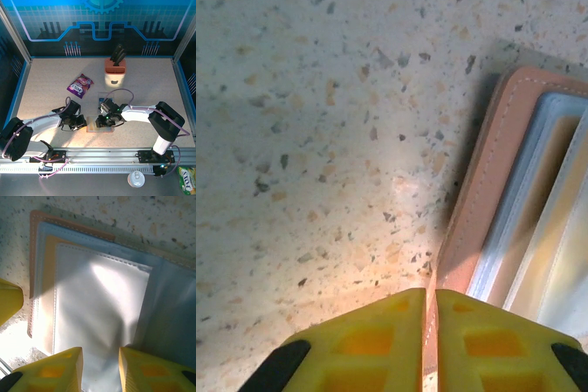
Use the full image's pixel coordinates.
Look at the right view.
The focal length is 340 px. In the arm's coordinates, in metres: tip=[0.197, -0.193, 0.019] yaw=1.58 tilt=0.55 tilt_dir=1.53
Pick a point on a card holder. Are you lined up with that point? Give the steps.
Card holder: pixel (483, 192)
Spot straight below the gripper: (412, 282)
Gap right in the picture ≈ 0.020 m
Gap up in the picture ≈ 0.028 m
Picture right, in the arm's axes = (cos(yaw), sin(yaw)) = (cos(1.58), sin(1.58)) = (-0.009, 1.000)
Picture up, in the arm's axes = (-sin(yaw), cos(yaw)) = (-1.000, -0.009)
Move = gap right × picture right + gap up × picture up = 0.020 × (-0.009, 1.000) + 0.028 × (-1.000, -0.009) = (-0.028, 0.020) m
New position = tip + move = (0.197, -0.193) + (-0.028, 0.020) = (0.169, -0.173) m
Distance to move = √((-0.028)² + 0.020²) = 0.034 m
Lined up (within 0.02 m)? 0.034 ≥ 0.02, so no
